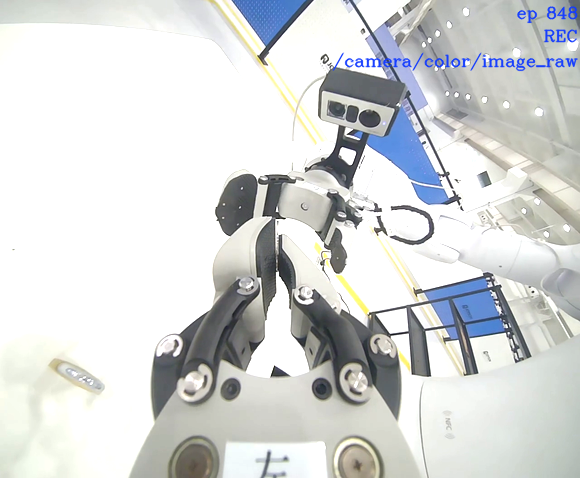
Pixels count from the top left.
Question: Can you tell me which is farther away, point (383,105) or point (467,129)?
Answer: point (467,129)

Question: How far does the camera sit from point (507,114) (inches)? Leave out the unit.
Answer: 166.3

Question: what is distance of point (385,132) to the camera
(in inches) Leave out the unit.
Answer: 7.2

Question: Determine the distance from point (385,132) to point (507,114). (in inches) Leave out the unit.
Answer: 267.8

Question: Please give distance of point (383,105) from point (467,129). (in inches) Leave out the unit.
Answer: 248.7

